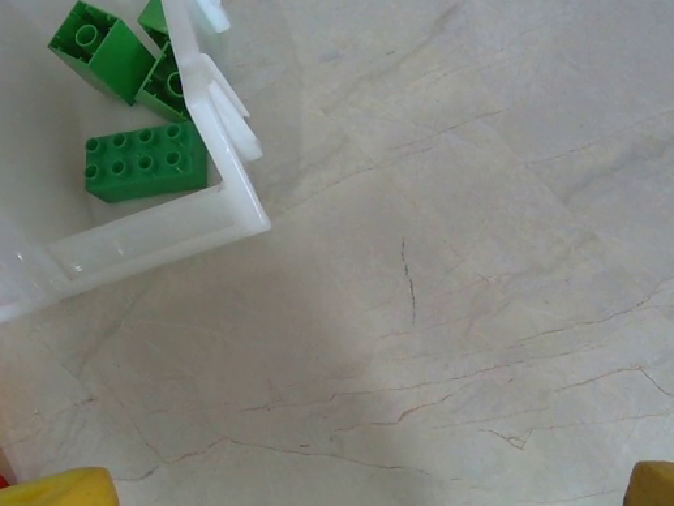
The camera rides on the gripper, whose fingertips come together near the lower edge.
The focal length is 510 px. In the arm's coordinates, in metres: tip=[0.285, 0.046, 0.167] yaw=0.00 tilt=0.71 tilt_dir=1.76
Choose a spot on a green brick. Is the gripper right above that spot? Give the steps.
Green brick: pixel (161, 93)
Where the gripper would land: (424, 449)
Gap right in the picture: about -0.133 m
Gap up in the picture: about 0.189 m
Picture right, in the arm's axes = (cos(yaw), sin(yaw)) = (cos(0.00), sin(0.00)) = (1.000, 0.000)
Picture up, in the arm's axes = (-sin(yaw), cos(yaw)) = (0.000, 1.000)
Move = gap right * picture right + gap up * picture up = -0.133 * (1.000, 0.000) + 0.189 * (0.000, 1.000) = (-0.133, 0.189) m
New position = tip + move = (0.285, 0.046) + (-0.133, 0.189) = (0.152, 0.235) m
Distance to move = sqrt((-0.133)^2 + 0.189^2) = 0.231 m
Lined up (within 0.02 m)? 0.231 >= 0.02, so no
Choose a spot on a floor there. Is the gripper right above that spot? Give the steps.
Floor there: pixel (391, 402)
Where the gripper would land: (424, 449)
Gap right in the picture: about -0.015 m
Gap up in the picture: about 0.022 m
Picture right, in the arm's axes = (cos(yaw), sin(yaw)) = (cos(0.00), sin(0.00)) = (1.000, 0.000)
Picture up, in the arm's axes = (-sin(yaw), cos(yaw)) = (0.000, 1.000)
Move = gap right * picture right + gap up * picture up = -0.015 * (1.000, 0.000) + 0.022 * (0.000, 1.000) = (-0.015, 0.022) m
New position = tip + move = (0.285, 0.046) + (-0.015, 0.022) = (0.270, 0.068) m
Distance to move = sqrt((-0.015)^2 + 0.022^2) = 0.027 m
Lined up (within 0.02 m)? 0.027 >= 0.02, so no
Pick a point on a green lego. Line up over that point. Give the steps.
Green lego: pixel (154, 161)
Where the gripper would land: (424, 449)
Gap right in the picture: about -0.135 m
Gap up in the picture: about 0.150 m
Picture right, in the arm's axes = (cos(yaw), sin(yaw)) = (cos(0.00), sin(0.00)) = (1.000, 0.000)
Picture up, in the arm's axes = (-sin(yaw), cos(yaw)) = (0.000, 1.000)
Move = gap right * picture right + gap up * picture up = -0.135 * (1.000, 0.000) + 0.150 * (0.000, 1.000) = (-0.135, 0.150) m
New position = tip + move = (0.285, 0.046) + (-0.135, 0.150) = (0.150, 0.196) m
Distance to move = sqrt((-0.135)^2 + 0.150^2) = 0.202 m
Lined up before moving (within 0.02 m)? 0.202 >= 0.02, so no
